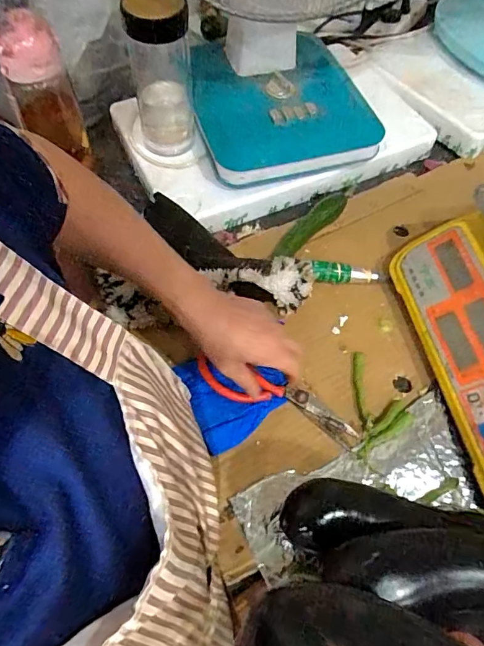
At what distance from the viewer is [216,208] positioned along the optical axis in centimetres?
60.7

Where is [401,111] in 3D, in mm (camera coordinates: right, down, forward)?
(266, -352, 728)

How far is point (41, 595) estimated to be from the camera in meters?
0.199

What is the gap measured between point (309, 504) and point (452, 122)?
64.5cm

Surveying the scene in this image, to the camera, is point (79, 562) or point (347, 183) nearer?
point (79, 562)

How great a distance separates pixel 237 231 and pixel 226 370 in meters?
0.263

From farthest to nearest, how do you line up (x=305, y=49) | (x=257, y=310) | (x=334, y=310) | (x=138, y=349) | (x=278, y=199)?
(x=305, y=49)
(x=278, y=199)
(x=334, y=310)
(x=257, y=310)
(x=138, y=349)

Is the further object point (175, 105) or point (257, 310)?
point (175, 105)

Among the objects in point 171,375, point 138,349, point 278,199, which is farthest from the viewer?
point 278,199

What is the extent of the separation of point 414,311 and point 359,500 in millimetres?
242

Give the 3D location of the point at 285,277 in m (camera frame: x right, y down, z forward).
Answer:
(0.049, -0.051, 0.500)

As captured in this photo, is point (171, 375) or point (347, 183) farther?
point (347, 183)

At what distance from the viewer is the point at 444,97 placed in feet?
2.450

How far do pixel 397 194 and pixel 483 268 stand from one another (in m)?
0.214

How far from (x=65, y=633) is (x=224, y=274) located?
36.5cm

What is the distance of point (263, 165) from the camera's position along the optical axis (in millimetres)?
586

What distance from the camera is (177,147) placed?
2.159 ft

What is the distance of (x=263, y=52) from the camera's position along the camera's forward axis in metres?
0.672

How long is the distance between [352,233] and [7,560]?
573 millimetres

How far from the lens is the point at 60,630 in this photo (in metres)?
0.201

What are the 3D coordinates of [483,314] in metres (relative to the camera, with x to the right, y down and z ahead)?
(0.261, -0.010, 0.480)

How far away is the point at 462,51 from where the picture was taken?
2.592 ft

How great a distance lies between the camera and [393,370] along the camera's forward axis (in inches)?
20.43
